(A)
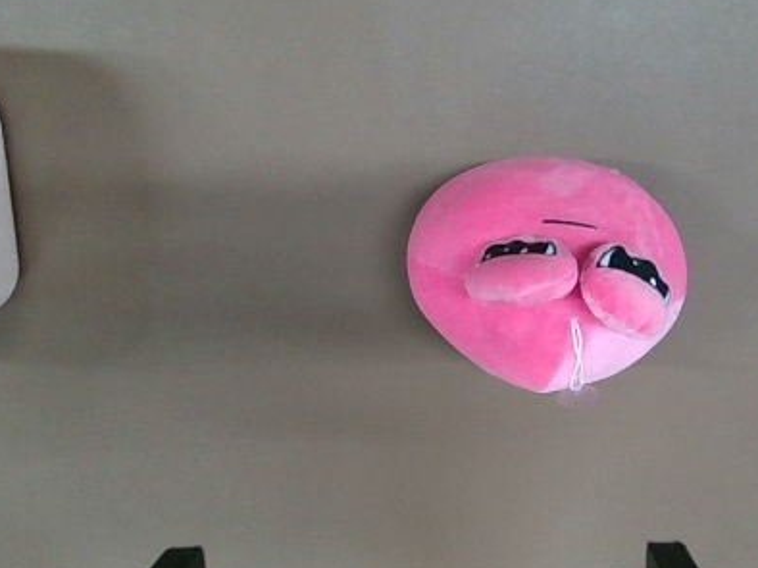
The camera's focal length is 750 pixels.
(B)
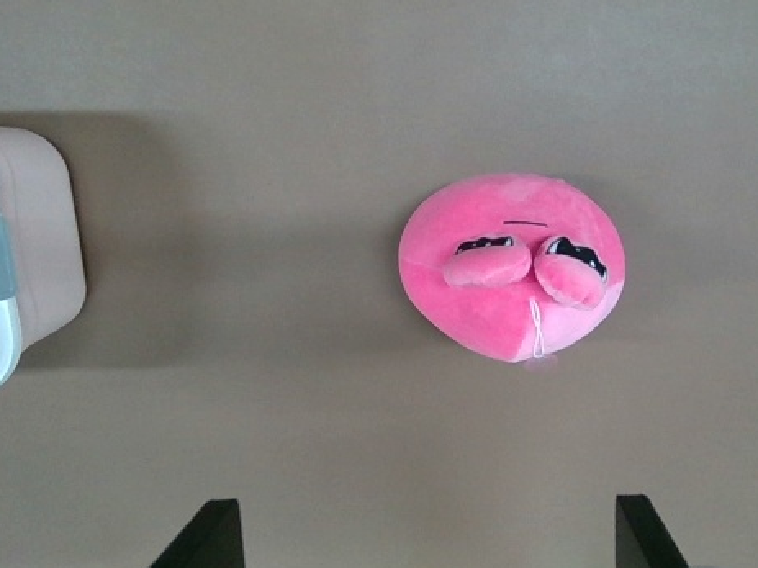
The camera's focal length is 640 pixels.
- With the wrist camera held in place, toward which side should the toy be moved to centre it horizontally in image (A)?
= left
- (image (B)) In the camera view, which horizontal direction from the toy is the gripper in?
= left
